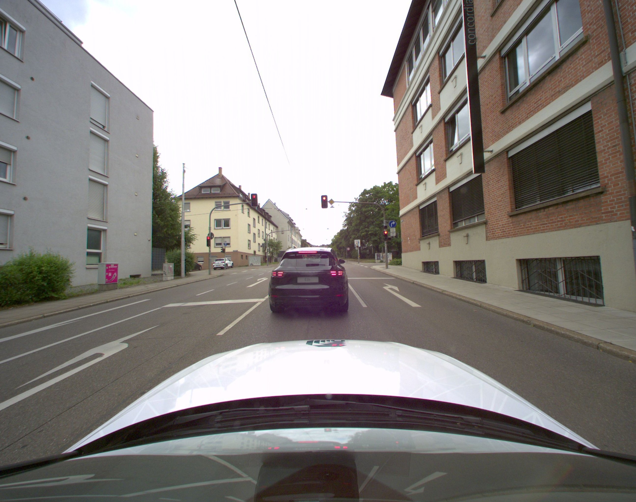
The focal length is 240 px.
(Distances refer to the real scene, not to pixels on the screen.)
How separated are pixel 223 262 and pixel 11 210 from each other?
23148 mm

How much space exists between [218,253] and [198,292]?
29.3 metres

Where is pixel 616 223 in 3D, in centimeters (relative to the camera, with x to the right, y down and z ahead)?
(648, -57, 524)

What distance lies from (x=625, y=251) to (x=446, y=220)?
298 inches

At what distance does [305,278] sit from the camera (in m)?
5.36

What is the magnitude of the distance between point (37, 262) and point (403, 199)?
20289mm

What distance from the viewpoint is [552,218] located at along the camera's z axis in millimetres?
6725

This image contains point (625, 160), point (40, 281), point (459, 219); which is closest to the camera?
point (625, 160)

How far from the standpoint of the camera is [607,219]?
5.43 metres

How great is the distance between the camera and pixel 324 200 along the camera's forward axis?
19.3 m

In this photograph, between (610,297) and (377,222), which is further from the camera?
(377,222)

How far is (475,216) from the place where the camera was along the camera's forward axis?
1038cm

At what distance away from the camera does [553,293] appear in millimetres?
6858

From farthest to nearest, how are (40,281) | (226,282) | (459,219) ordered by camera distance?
1. (226,282)
2. (459,219)
3. (40,281)

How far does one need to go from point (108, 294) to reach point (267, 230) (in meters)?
47.4

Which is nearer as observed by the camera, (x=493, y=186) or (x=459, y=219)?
(x=493, y=186)

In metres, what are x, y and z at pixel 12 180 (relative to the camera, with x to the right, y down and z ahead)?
(-13.19, -2.91, 10.12)

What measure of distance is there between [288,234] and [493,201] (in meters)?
64.5

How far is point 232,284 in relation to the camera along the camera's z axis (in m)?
12.9

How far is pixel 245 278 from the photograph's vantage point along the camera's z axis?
16.3 meters

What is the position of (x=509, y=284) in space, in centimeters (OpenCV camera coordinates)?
(653, 120, 832)

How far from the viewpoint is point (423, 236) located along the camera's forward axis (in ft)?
52.3

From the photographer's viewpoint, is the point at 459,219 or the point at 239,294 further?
the point at 459,219
